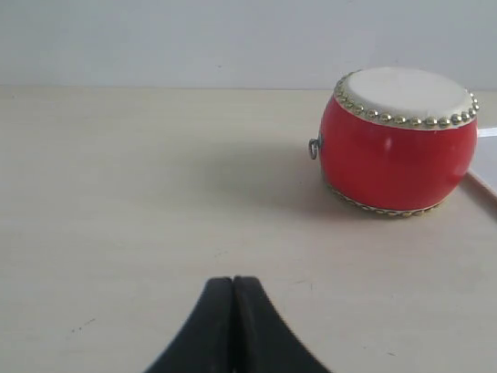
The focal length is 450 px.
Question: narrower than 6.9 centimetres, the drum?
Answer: nope

